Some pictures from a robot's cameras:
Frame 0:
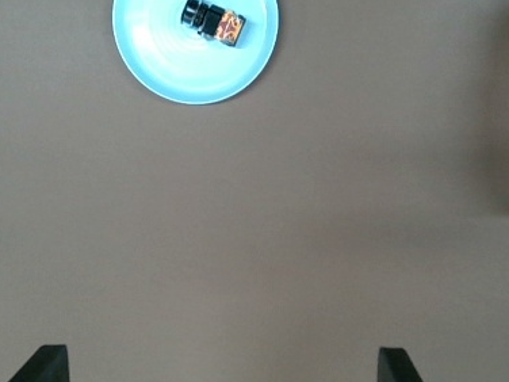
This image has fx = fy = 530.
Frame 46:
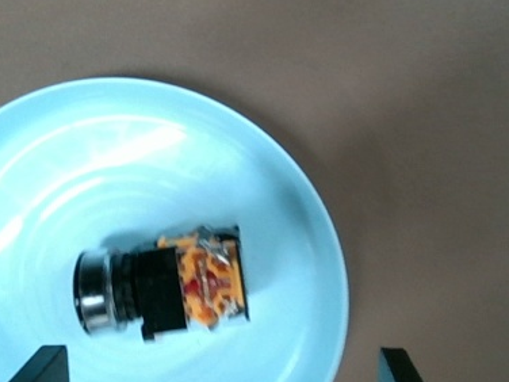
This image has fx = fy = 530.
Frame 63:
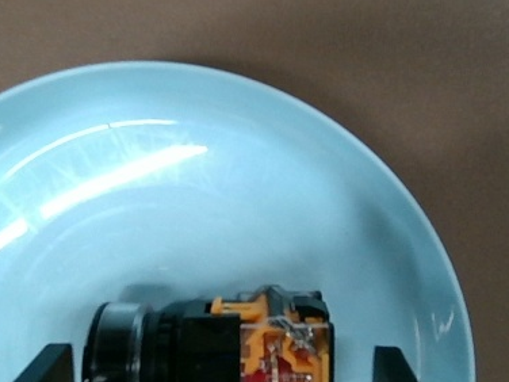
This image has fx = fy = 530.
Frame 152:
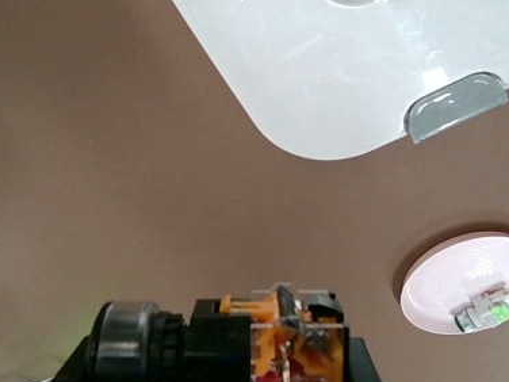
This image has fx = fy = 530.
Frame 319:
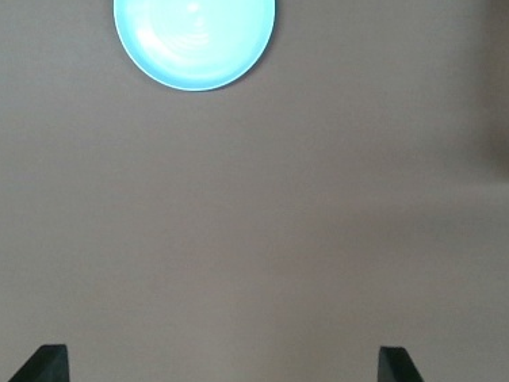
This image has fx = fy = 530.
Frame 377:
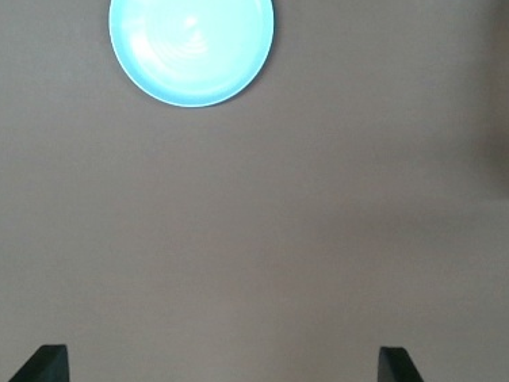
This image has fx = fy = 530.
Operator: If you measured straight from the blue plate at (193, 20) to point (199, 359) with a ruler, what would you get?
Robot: Approx. 42.2 cm.
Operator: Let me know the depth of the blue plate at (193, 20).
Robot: Approx. 59.1 cm.
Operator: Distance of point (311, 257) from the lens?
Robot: Approx. 64.9 cm.
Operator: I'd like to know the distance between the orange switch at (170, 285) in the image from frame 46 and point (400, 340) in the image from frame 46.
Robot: Approx. 10.9 cm.
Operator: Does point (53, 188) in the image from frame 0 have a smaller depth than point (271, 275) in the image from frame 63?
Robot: No.
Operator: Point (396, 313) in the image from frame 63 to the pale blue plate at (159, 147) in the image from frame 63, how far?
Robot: Approx. 8.6 cm.
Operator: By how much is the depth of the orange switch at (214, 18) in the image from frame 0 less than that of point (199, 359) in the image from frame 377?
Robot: 11.7 cm.
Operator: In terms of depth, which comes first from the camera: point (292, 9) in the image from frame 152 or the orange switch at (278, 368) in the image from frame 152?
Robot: The orange switch at (278, 368) in the image from frame 152.
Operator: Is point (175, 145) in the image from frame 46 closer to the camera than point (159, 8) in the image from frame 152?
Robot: Yes.
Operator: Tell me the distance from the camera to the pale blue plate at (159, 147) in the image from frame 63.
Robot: Approx. 15.3 cm.
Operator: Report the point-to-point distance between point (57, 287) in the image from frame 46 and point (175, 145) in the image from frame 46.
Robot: Approx. 8.3 cm.
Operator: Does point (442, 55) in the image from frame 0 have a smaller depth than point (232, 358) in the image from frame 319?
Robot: Yes.
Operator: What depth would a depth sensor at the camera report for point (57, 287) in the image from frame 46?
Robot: Approx. 23.0 cm.
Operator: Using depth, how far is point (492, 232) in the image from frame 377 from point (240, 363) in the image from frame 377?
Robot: Approx. 35.4 cm.
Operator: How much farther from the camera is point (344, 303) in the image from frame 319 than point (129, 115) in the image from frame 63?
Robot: 52.8 cm.
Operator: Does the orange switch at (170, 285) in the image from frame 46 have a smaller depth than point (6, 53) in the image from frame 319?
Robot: Yes.
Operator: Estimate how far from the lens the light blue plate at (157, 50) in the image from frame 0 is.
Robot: Approx. 59.8 cm.
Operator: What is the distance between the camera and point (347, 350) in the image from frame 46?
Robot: Approx. 24.0 cm.
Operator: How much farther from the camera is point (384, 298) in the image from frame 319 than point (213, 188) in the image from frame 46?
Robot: 45.6 cm.
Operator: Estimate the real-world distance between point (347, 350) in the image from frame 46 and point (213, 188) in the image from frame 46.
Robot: Approx. 9.7 cm.
